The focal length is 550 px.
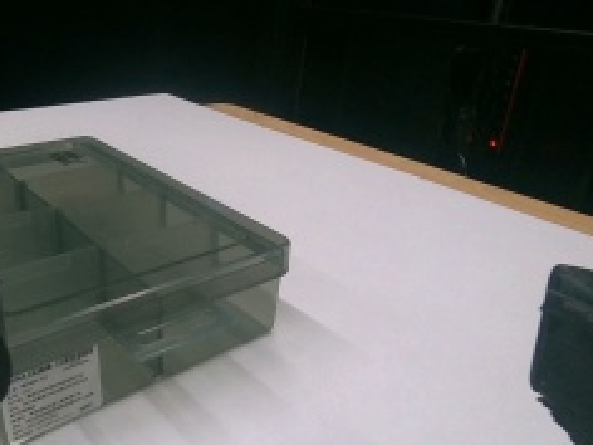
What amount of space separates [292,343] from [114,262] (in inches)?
3.45

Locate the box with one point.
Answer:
(64, 250)

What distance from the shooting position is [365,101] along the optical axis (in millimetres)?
1765

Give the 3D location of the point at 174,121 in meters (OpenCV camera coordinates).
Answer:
(-0.131, -0.107, 0.576)

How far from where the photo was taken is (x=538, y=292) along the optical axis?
0.319m

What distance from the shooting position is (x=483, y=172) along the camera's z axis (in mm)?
2018

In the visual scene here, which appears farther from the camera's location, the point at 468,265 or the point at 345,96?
the point at 345,96

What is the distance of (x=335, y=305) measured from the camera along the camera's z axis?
281 mm

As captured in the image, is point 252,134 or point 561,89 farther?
point 561,89

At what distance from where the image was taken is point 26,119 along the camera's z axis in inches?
21.26

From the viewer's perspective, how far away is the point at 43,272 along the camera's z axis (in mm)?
204

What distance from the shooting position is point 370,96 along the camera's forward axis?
5.771ft

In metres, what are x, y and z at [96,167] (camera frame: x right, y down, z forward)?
(-0.119, -0.033, 0.313)

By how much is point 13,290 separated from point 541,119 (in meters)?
1.872

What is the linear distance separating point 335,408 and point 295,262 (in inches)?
4.56

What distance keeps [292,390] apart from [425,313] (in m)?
0.097

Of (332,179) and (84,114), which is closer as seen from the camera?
(332,179)

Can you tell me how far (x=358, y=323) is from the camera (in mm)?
269
